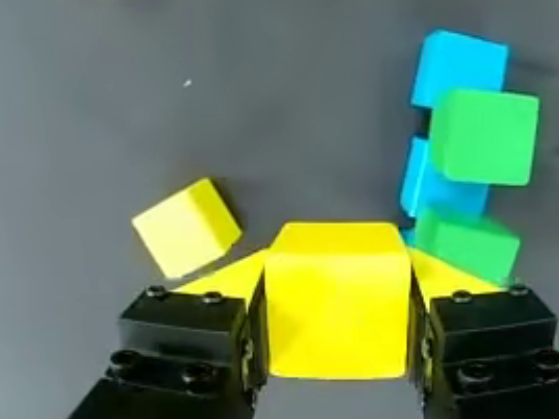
Operator: Determine the distance from the spot at (455, 299) to the spot at (236, 299).
(A) 3 cm (B) 4 cm
Robot: B
Operator: From where this photo was taken, how far away is the spot at (299, 59)?
(A) 34 cm (B) 18 cm
Robot: B
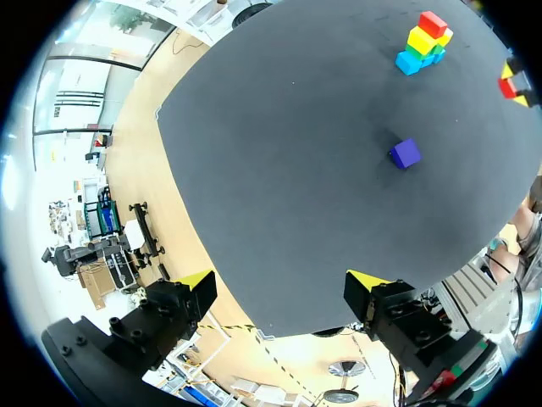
Operator: Determine the distance from the spot at (186, 198) to the spot at (268, 250).
(A) 10 cm (B) 22 cm (C) 47 cm
Robot: B
Operator: From where this photo was taken, how far away is the spot at (268, 250)?
(A) 61 cm (B) 125 cm (C) 30 cm
Robot: C
